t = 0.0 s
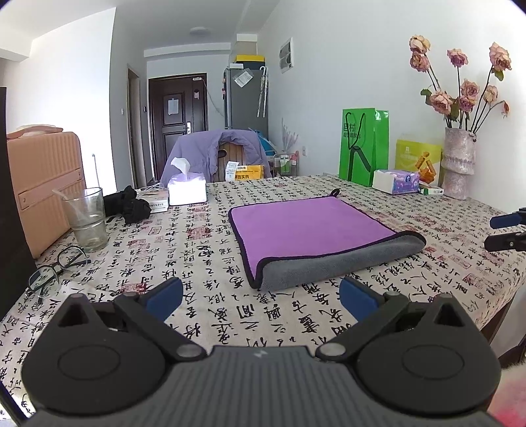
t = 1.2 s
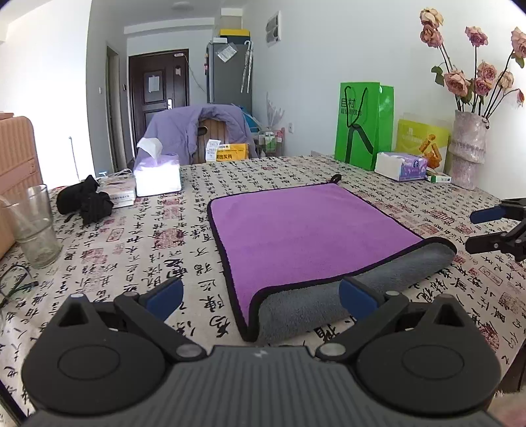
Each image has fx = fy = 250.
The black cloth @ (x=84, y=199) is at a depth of 37.6 cm.
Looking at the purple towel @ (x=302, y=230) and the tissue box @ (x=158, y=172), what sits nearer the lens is the purple towel.
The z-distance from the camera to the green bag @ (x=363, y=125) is 66.4 cm.
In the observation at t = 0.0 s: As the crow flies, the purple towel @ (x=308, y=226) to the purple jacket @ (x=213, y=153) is 87.2 cm.
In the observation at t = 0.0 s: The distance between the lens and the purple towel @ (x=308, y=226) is 46.7 cm.
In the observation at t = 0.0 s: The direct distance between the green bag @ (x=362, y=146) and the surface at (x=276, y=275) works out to 66.8 cm.
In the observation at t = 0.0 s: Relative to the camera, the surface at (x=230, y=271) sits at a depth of 33.4 cm.
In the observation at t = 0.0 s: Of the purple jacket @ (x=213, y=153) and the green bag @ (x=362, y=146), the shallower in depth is the green bag.
